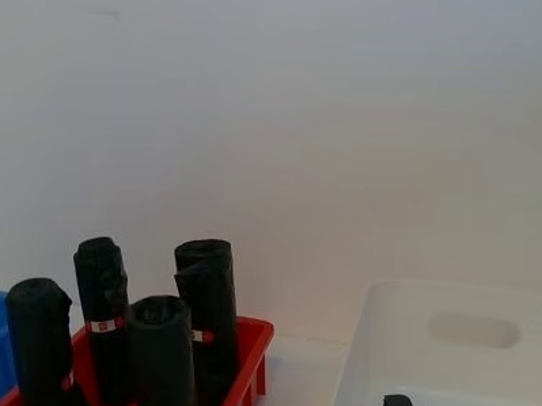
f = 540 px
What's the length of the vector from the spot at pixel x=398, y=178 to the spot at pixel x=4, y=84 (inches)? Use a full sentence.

Measured point to point, the spot at pixel x=398, y=178 and the spot at pixel x=4, y=84 are 17.5 inches apart.

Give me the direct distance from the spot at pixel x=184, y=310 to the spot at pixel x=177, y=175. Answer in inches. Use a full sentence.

The spot at pixel x=177, y=175 lies at a distance from the spot at pixel x=184, y=310 of about 10.7 inches.

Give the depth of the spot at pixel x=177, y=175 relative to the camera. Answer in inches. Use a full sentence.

The distance between the lens and the spot at pixel x=177, y=175 is 23.1 inches.

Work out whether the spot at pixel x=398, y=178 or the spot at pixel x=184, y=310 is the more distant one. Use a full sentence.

Between the spot at pixel x=184, y=310 and the spot at pixel x=398, y=178, the one that lies farther from the camera is the spot at pixel x=398, y=178.

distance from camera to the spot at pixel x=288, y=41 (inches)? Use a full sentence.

Seen from the camera, the spot at pixel x=288, y=41 lies at a depth of 20.2 inches.

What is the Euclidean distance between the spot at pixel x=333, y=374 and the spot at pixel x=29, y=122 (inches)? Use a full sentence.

The spot at pixel x=333, y=374 and the spot at pixel x=29, y=122 are 17.3 inches apart.

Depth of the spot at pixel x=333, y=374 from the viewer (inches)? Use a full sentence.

The range from the camera to the spot at pixel x=333, y=374 is 21.1 inches.

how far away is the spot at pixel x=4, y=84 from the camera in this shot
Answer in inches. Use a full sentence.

The depth of the spot at pixel x=4, y=84 is 24.0 inches.

